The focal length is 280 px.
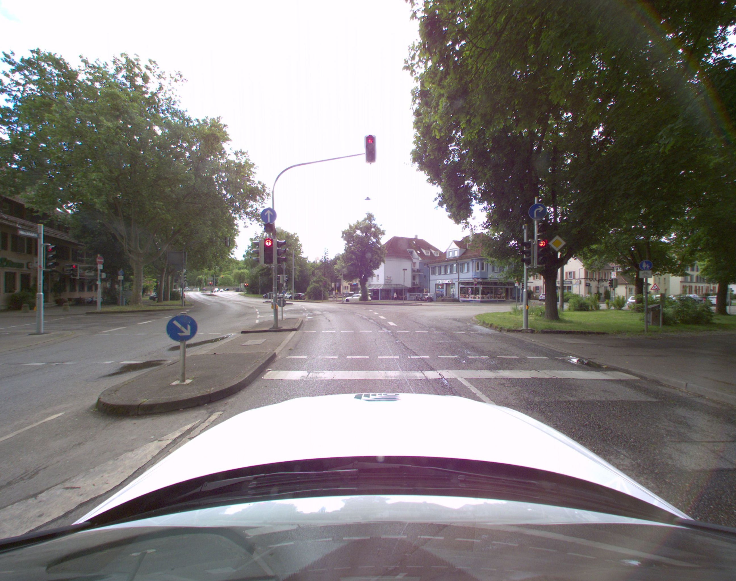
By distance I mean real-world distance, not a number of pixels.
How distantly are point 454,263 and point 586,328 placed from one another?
127 feet

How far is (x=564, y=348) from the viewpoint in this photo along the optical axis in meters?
7.42

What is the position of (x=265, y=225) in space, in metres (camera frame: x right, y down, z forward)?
(-3.79, -2.22, 9.73)

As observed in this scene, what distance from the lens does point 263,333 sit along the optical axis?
10042mm

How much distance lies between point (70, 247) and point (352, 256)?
30.8 meters

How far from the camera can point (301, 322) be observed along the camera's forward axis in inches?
493

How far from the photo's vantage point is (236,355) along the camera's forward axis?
19.6ft

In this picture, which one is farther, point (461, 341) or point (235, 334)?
point (235, 334)

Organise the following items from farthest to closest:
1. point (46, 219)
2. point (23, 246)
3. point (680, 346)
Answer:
1. point (46, 219)
2. point (23, 246)
3. point (680, 346)

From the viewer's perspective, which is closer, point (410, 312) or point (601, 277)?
point (410, 312)

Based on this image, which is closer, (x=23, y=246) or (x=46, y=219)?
(x=23, y=246)

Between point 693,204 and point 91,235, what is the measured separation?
48133 mm

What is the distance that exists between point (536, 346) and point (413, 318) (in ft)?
26.2

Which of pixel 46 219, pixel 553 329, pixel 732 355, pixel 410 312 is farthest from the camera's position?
pixel 46 219

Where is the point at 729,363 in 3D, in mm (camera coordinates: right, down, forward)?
(7521, 1558, 5807)

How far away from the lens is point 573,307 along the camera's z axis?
25.5m

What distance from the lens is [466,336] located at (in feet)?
30.4

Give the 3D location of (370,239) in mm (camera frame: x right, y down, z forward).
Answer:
(-304, -6567, 36992)

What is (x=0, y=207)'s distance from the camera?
21.4m

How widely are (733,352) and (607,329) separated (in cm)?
426

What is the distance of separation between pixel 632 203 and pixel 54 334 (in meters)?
21.0

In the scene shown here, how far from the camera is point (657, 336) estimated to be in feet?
33.6

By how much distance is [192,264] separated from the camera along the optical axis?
4927 cm
